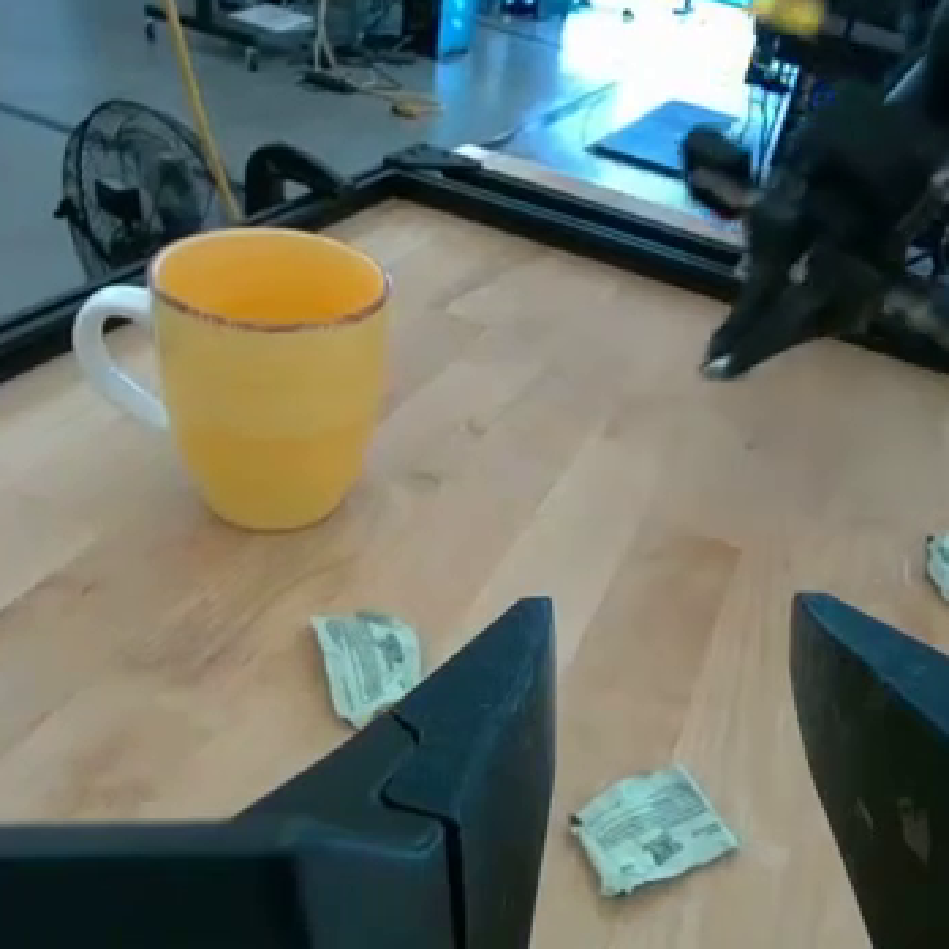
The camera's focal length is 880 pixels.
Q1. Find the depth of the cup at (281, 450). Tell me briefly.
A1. The camera sees the cup at (281, 450) at a depth of 33.3cm.

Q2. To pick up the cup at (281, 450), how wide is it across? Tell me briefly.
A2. The physical width of the cup at (281, 450) comes out to 10.7cm.

